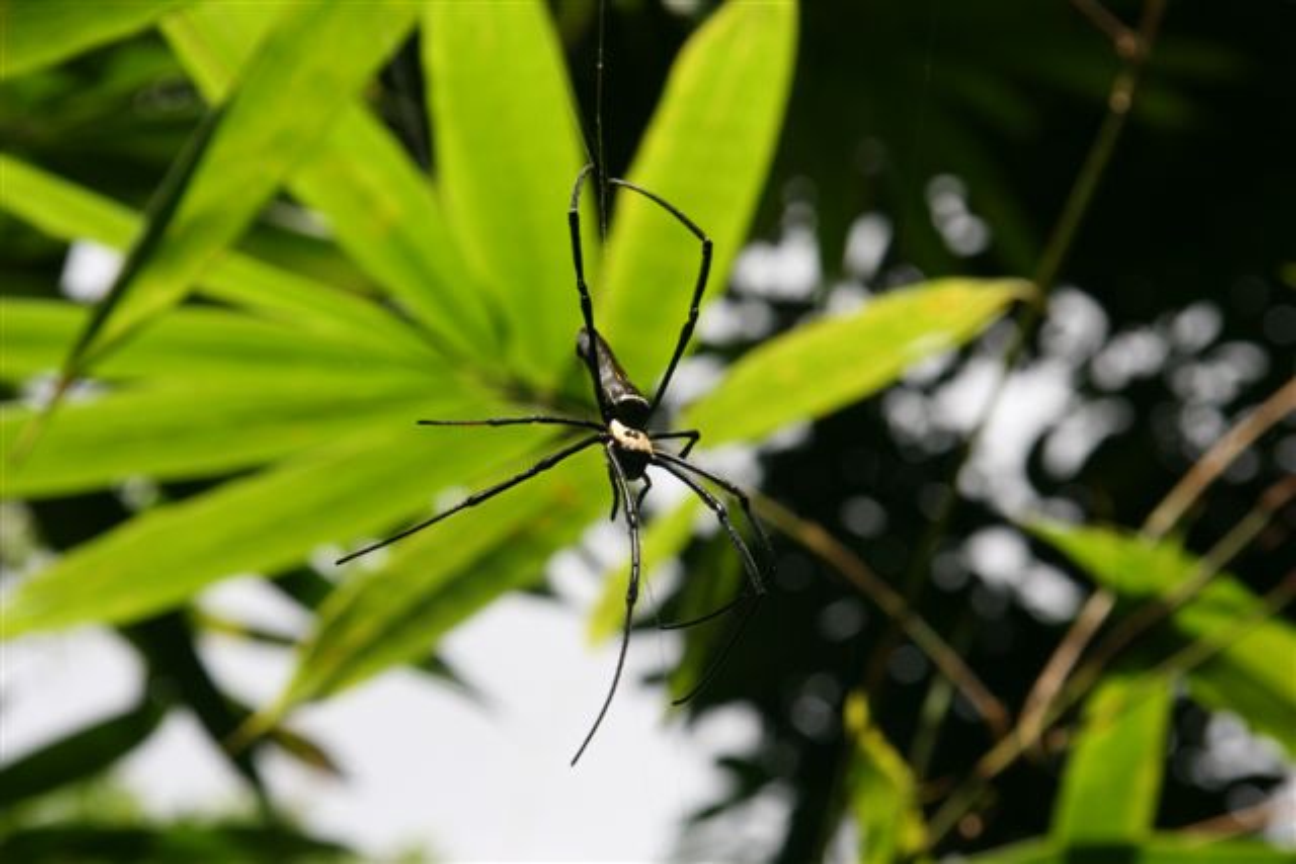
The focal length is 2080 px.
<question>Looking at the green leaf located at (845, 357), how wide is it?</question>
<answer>Approx. 2.5 centimetres.</answer>
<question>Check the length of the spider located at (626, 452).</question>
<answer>Approx. 13.3 centimetres.</answer>
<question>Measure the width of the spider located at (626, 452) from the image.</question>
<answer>Approx. 9.1 centimetres.</answer>
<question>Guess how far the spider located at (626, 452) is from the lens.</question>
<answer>Approx. 50.3 centimetres.</answer>
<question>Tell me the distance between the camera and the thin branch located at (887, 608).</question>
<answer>Approx. 62.4 centimetres.</answer>
